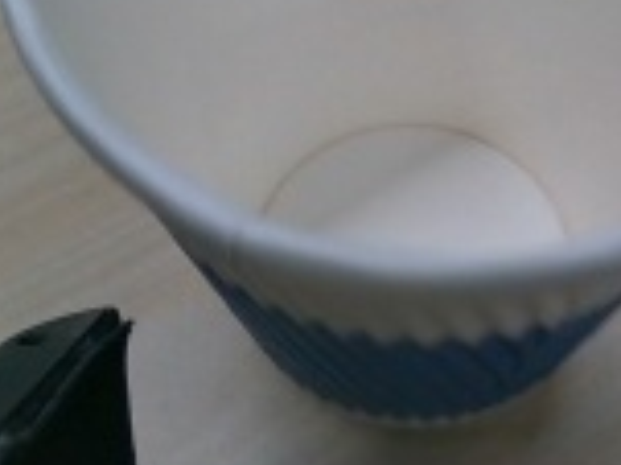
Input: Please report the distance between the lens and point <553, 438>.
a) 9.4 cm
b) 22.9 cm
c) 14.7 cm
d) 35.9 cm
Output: c
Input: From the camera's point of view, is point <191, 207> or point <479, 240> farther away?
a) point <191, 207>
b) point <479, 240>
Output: b
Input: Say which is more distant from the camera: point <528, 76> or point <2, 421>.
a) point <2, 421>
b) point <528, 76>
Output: b
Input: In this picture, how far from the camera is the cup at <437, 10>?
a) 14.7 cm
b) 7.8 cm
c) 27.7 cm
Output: a
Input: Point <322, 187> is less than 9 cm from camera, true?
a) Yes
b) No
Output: b
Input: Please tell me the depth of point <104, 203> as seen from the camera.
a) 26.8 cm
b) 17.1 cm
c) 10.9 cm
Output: b
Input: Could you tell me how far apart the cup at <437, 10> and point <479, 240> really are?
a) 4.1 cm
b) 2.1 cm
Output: a
